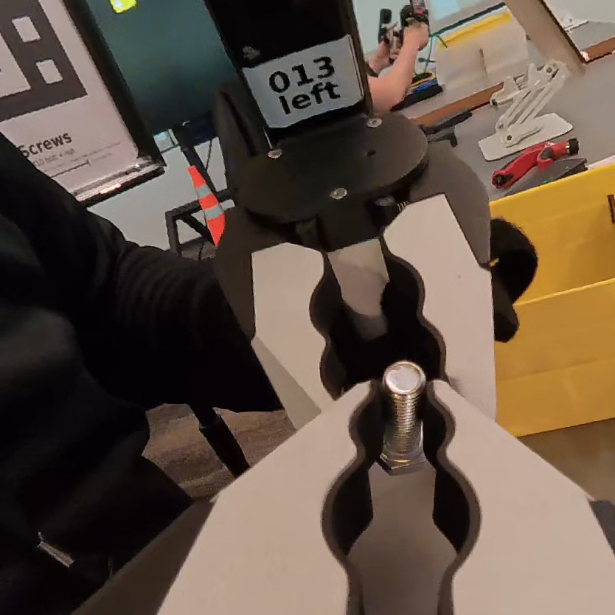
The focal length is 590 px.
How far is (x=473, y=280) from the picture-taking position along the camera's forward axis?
18.4 cm

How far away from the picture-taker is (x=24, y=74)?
0.726 meters

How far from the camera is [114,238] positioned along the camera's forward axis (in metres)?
0.476

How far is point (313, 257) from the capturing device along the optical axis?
0.693 feet

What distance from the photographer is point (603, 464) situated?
12.66 inches
